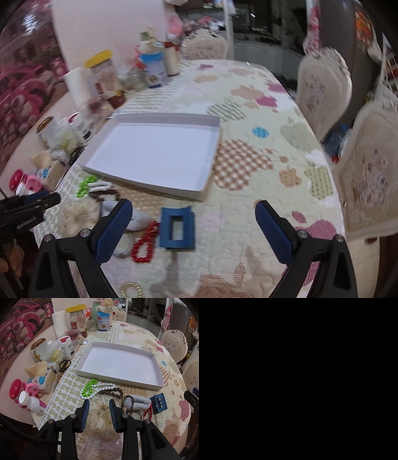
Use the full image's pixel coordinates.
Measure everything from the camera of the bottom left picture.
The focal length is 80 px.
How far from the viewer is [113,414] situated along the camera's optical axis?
0.284ft

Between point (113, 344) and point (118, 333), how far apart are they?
0.245 m

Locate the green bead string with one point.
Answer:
(89, 388)

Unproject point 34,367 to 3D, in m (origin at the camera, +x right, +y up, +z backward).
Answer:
(-0.246, 0.056, -0.209)

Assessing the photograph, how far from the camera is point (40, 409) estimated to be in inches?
7.20

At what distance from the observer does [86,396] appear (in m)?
0.234

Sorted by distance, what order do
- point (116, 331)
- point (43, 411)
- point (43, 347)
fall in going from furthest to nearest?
point (116, 331)
point (43, 347)
point (43, 411)

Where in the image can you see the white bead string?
[105, 385]

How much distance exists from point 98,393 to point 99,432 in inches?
4.82

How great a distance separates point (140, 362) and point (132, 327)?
63.9 centimetres

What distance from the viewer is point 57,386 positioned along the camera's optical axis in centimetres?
26.0

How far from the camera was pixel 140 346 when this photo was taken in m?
0.408

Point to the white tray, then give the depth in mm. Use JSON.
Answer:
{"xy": [119, 381], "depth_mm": 247}

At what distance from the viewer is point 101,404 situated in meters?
0.199

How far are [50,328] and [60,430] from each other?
49.8 centimetres

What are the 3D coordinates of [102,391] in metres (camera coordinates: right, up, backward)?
(0.009, -0.030, -0.235)

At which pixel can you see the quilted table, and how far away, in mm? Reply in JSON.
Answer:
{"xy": [136, 335], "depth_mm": 508}

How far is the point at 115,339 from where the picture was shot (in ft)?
1.459

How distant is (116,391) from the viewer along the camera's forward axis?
247mm

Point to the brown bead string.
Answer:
(111, 392)

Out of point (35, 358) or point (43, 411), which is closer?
point (43, 411)
